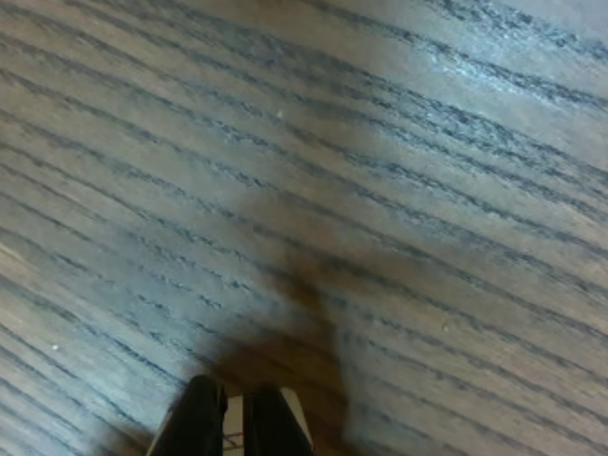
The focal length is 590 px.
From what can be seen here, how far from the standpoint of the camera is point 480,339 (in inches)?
4.79

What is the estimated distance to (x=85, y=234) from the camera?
0.389ft

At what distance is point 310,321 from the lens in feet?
0.401

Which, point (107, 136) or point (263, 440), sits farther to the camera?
point (107, 136)

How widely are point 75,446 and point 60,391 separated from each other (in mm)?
14

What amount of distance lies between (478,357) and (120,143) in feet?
0.274

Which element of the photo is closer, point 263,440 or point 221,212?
point 263,440

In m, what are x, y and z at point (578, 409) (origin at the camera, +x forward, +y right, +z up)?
(0.125, 0.055, -0.036)

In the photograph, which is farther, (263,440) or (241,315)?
(241,315)

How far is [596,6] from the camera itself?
0.104 m

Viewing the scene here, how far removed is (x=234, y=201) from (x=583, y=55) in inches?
2.70

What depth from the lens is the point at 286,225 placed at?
0.117m

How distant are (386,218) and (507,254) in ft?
0.079

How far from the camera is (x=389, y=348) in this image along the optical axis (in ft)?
0.404

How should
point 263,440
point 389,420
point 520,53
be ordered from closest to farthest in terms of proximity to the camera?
point 263,440, point 520,53, point 389,420

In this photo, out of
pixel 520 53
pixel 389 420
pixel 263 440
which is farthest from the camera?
pixel 389 420

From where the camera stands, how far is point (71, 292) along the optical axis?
0.122 meters

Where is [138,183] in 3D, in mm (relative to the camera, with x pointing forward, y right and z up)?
(115, -33, 9)

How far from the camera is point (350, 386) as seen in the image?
126 mm

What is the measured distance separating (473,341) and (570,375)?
0.067ft

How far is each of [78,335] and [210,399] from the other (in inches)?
2.12

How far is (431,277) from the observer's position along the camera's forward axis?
0.389ft

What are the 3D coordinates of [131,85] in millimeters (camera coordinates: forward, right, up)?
(110, -34, 28)
